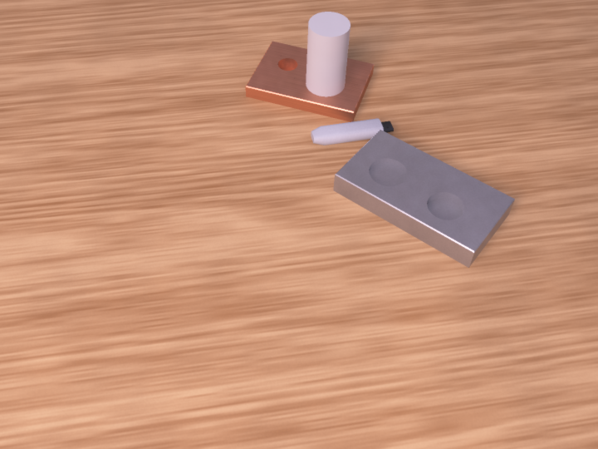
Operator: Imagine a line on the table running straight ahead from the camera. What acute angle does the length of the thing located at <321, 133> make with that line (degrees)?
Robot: 75
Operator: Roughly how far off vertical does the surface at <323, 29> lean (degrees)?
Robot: 90
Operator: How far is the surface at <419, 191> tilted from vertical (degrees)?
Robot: 90
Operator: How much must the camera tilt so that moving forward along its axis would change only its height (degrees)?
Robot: 39
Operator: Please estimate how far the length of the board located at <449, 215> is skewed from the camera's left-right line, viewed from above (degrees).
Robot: 37
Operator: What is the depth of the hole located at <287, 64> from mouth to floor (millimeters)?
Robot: 7
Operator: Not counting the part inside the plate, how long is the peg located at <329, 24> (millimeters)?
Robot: 44
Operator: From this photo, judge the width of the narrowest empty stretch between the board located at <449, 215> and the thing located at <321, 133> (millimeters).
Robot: 4
